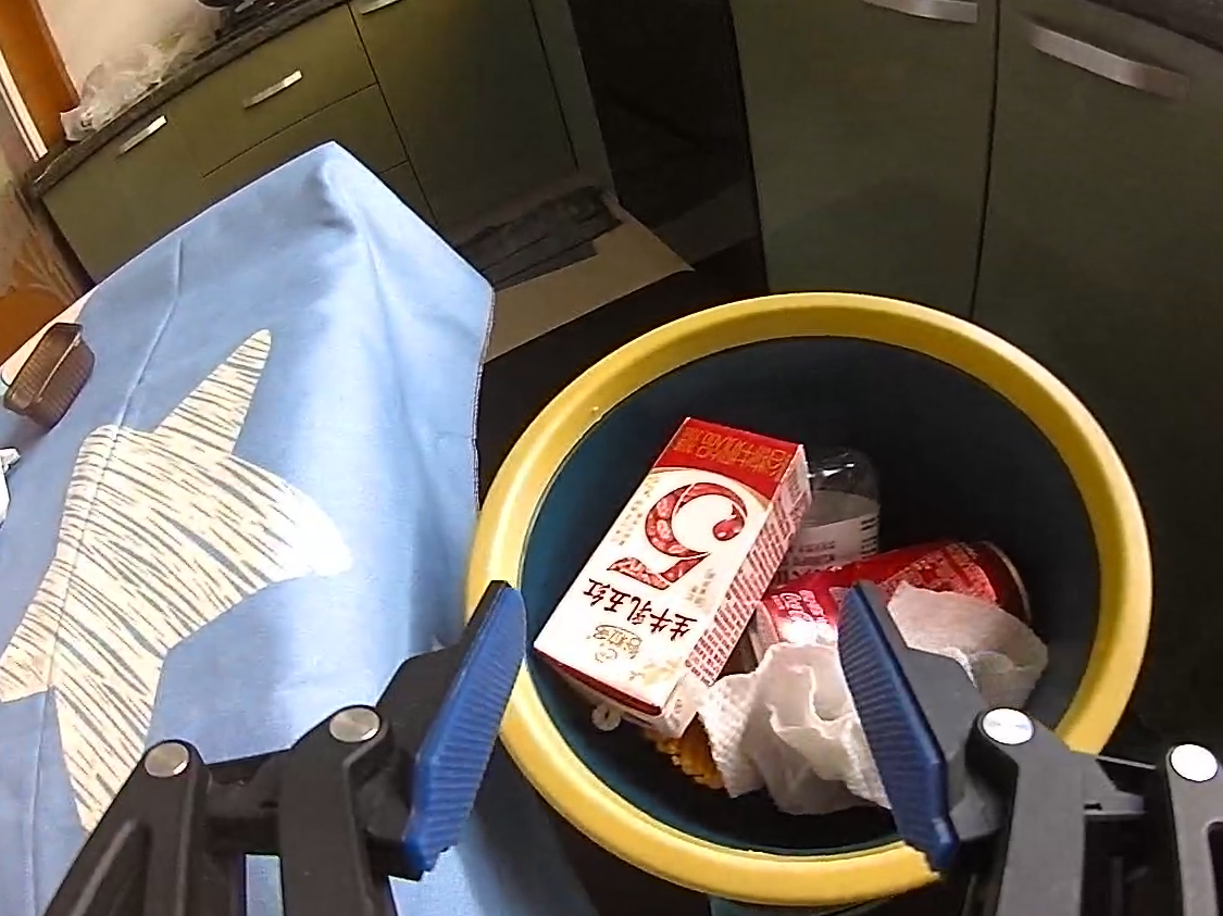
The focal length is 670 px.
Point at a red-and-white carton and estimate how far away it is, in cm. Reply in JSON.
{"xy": [652, 619], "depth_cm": 21.8}
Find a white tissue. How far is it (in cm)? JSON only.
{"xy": [785, 727], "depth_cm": 20.1}
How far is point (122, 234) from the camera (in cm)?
112.0
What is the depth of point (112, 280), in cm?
33.8
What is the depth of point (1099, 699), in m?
0.152
